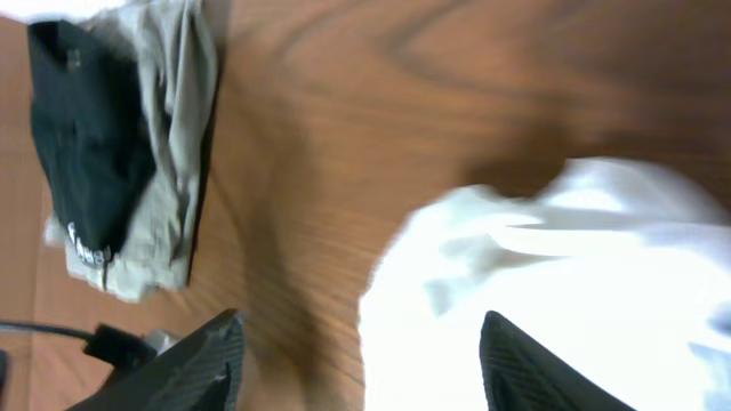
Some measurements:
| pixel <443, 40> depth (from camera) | 22.4 centimeters |
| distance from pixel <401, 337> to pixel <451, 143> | 12.1 centimeters |
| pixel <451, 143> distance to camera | 22.1 centimeters |
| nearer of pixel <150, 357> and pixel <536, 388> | pixel <536, 388> |
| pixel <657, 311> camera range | 15.7 centimeters |
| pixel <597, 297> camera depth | 16.7 centimeters |
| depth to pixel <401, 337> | 22.6 centimeters |
